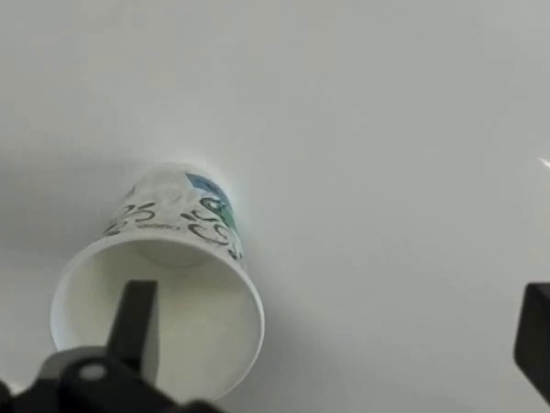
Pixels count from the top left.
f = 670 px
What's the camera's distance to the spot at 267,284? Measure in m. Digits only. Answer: 0.39
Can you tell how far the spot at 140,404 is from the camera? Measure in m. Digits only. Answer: 0.10
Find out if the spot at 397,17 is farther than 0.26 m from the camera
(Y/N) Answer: Y
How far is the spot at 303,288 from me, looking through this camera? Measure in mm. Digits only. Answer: 397
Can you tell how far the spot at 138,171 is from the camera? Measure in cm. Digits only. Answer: 36
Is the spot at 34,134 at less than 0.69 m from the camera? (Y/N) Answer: Y
